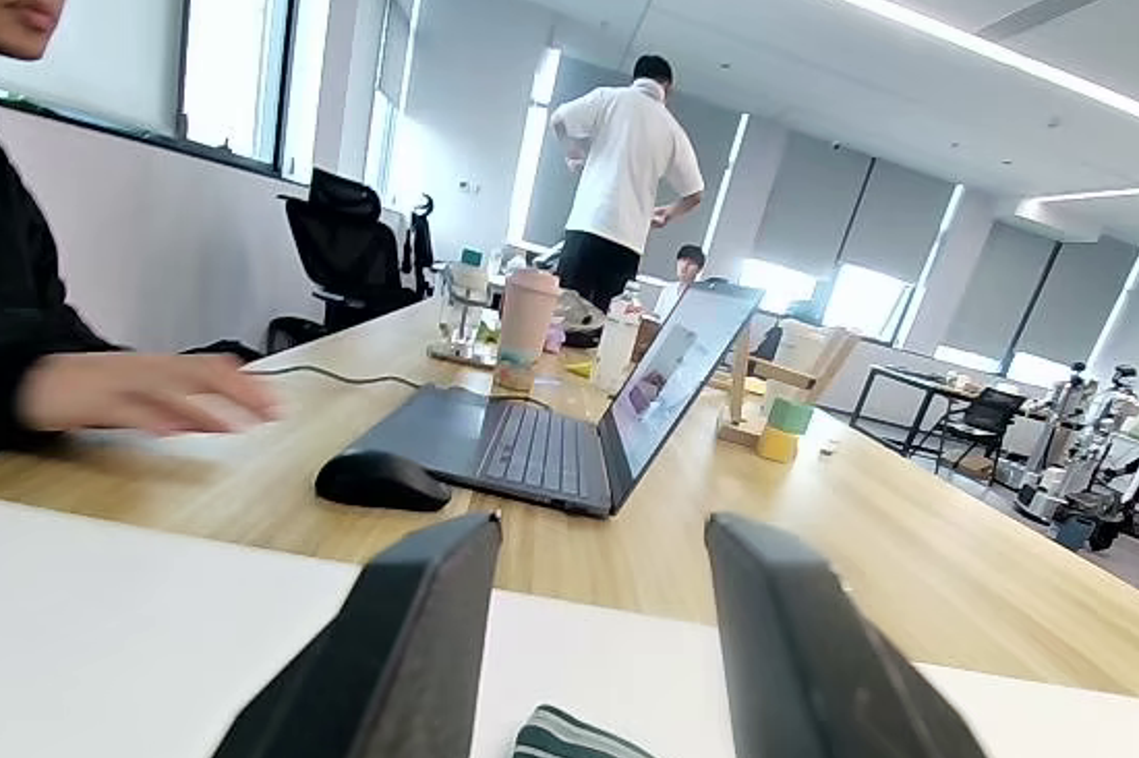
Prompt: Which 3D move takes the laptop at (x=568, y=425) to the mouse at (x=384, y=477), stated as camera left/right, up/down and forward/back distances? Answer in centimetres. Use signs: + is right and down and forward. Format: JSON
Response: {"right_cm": -12.3, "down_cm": 5.7, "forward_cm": -31.3}

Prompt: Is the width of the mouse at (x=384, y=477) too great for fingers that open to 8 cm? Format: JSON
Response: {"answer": false}

